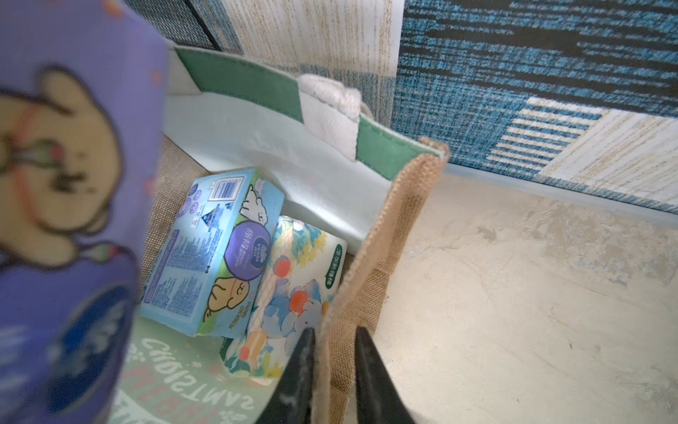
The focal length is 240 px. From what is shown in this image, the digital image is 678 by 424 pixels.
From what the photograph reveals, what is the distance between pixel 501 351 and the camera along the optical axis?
260 millimetres

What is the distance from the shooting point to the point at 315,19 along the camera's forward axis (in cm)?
26.0

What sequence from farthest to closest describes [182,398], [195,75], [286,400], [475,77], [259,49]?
[259,49], [475,77], [182,398], [195,75], [286,400]

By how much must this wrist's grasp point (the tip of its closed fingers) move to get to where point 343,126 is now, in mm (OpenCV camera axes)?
(3, -89, 22)

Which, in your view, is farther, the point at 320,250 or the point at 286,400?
the point at 320,250

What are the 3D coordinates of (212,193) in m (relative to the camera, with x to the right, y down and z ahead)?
(-0.123, -0.016, 0.238)

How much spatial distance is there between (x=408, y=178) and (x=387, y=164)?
2.0 cm

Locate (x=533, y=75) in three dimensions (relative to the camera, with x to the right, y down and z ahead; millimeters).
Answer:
(193, -122, 231)

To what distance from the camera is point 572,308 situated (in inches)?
10.46

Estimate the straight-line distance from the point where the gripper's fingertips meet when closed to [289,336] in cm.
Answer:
16.6

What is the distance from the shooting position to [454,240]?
30.9 cm

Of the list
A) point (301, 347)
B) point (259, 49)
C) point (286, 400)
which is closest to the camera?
point (286, 400)

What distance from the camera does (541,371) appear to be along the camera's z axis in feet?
0.82

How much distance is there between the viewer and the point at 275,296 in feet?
0.75

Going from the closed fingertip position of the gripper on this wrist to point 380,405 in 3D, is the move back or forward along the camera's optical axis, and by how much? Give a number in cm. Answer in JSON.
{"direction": "back", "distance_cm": 3.4}

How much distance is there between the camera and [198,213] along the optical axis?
9.21 inches

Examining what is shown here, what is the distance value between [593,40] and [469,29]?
0.10 meters

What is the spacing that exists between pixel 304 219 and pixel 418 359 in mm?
195

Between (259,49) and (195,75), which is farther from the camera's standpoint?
(259,49)

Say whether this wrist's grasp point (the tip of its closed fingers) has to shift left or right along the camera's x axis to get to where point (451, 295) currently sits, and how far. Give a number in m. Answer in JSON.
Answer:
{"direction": "right", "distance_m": 0.139}

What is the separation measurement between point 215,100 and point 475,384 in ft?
1.14

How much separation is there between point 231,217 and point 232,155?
54mm

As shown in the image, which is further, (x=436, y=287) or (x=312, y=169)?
(x=436, y=287)

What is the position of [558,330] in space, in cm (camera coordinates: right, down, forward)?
(24.4, 12.3, 26.0)

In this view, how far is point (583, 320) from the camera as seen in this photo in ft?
0.85

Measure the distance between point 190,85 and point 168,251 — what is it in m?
0.15

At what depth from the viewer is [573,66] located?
214 millimetres
